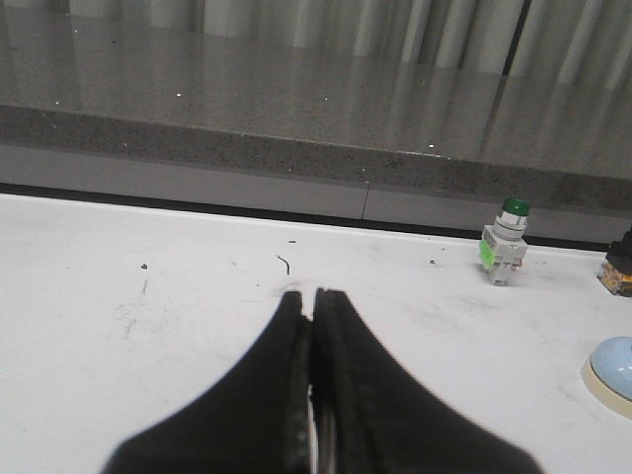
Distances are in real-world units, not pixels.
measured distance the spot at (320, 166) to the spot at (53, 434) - 31.8 centimeters
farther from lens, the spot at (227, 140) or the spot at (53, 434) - the spot at (227, 140)
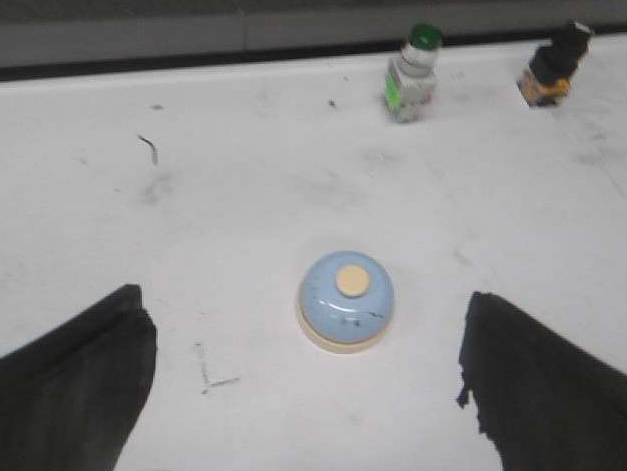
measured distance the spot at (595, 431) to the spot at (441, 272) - 27.3 centimeters
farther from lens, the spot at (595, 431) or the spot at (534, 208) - the spot at (534, 208)
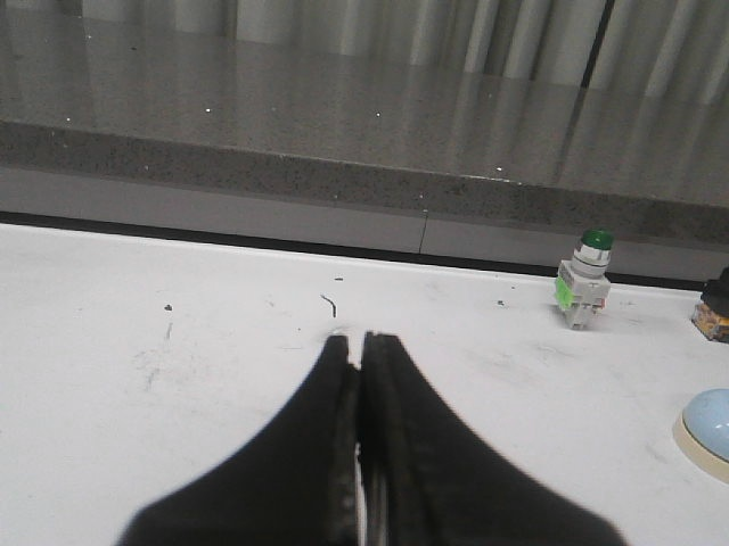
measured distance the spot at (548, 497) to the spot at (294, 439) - 3.4 centimeters
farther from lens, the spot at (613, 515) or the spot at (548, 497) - the spot at (613, 515)
